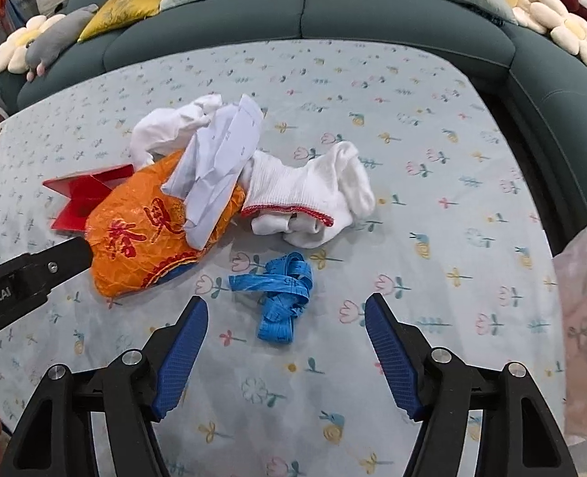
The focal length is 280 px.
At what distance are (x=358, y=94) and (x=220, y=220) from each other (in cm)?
20.5

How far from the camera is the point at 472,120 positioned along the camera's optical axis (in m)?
0.246

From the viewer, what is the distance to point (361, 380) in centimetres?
14.7

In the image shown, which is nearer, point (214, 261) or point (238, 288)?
point (238, 288)

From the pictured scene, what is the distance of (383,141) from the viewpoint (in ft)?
0.768

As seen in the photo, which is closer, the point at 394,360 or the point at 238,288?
the point at 394,360

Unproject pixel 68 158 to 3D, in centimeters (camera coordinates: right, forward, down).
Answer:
(-29.2, 27.1, -10.2)

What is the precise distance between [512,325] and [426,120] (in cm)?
20.6

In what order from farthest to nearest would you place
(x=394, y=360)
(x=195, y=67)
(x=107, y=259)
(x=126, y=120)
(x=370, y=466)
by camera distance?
(x=195, y=67), (x=126, y=120), (x=107, y=259), (x=370, y=466), (x=394, y=360)

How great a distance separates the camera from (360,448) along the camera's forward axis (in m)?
0.126

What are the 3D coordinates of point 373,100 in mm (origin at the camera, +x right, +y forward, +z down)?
(85, 265, -145)

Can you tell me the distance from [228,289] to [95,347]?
0.380ft

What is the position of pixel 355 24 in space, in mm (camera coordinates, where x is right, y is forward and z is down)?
(173, 594, -578)

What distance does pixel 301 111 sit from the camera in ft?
0.856

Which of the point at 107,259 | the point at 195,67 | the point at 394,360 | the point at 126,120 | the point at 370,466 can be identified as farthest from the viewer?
the point at 195,67

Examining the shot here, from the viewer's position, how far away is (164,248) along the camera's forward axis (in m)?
0.177

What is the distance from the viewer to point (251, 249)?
0.630 feet

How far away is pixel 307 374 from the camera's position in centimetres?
15.1

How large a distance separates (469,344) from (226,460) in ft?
0.546

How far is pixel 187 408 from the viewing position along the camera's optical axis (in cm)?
14.0

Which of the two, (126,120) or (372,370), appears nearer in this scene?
(372,370)

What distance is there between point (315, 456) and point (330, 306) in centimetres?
9.4

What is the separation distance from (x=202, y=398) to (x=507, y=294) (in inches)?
8.51
